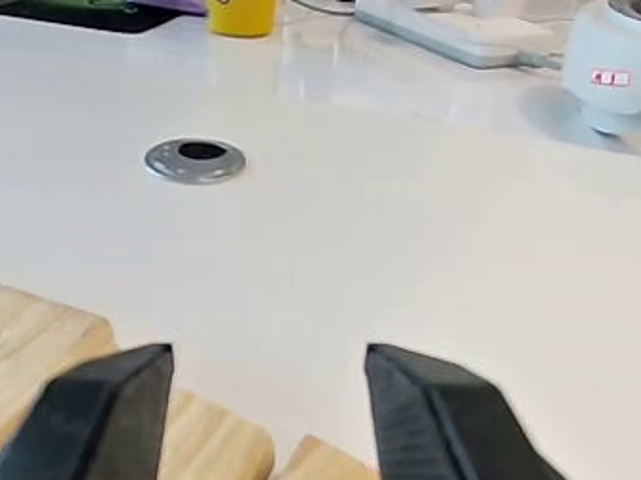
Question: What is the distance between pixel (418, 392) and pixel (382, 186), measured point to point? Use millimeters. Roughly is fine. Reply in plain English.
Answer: Just about 269 mm.

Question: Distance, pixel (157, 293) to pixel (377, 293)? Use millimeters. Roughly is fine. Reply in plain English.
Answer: They're about 92 mm apart.

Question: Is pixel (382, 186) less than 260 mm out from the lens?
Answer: No

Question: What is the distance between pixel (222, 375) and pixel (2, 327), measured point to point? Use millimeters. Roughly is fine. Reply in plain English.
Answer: I get 72 mm.

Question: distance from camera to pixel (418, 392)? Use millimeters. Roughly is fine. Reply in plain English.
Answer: It's about 74 mm away.

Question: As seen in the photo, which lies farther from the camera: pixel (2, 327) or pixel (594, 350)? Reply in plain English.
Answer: Looks like pixel (594, 350).

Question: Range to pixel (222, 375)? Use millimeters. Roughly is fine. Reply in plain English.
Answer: Estimated at 193 mm.

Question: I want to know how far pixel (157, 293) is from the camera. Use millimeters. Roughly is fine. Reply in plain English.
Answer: It's 229 mm away.

